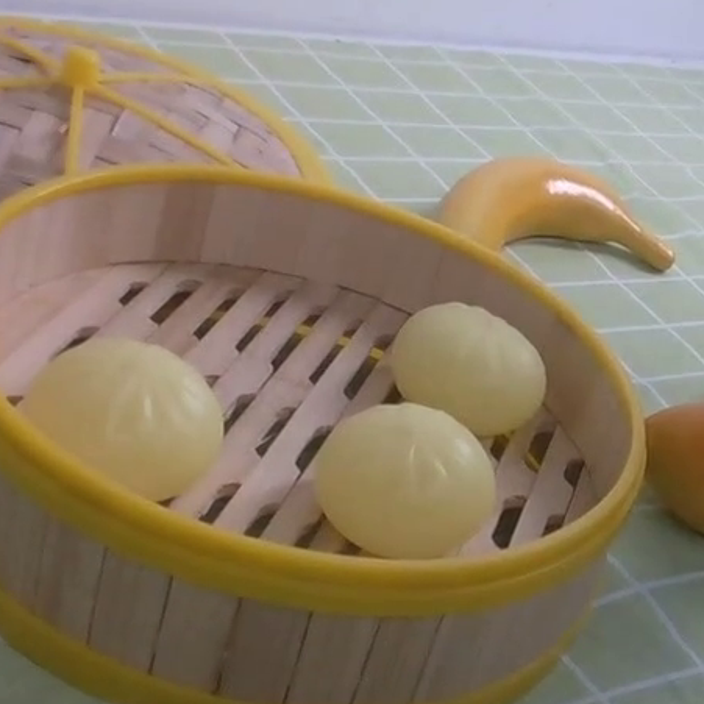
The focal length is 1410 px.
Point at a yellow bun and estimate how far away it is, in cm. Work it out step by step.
Location: (119, 403)
Edge pixels: (52, 360), (212, 460)
Apparent size = sqrt((212 - 52)^2 + (460 - 360)^2) = 189 px
Real size: about 5.3 cm
Depth = focal length * real size / apparent size = 1410 * 5.3 / 189 = 39.5 cm
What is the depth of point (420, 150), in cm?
77.5
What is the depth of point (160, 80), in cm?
62.9
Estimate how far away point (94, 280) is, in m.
0.499
